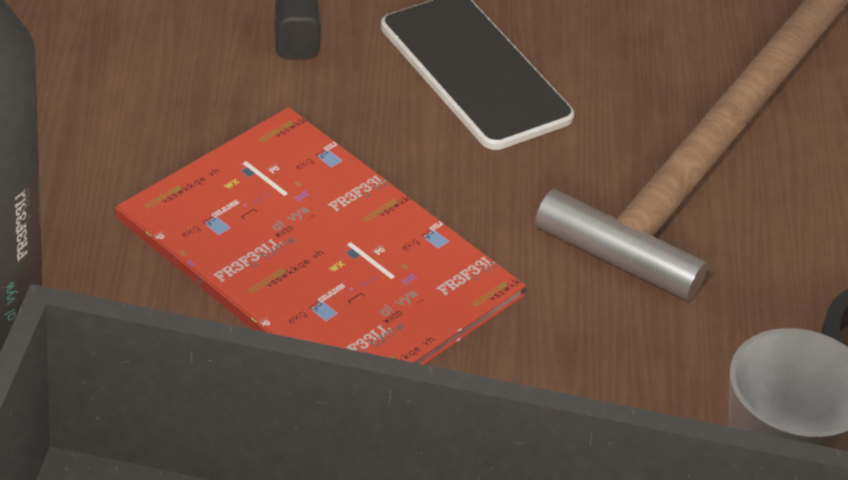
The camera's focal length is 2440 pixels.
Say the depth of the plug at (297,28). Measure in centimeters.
About 164 cm
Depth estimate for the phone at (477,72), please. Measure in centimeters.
About 166 cm
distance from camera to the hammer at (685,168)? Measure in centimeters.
About 158 cm
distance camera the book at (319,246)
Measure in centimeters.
About 152 cm
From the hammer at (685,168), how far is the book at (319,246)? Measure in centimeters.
About 25 cm
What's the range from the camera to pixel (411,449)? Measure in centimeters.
About 134 cm
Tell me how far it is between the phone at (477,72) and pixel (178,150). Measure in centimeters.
About 22 cm
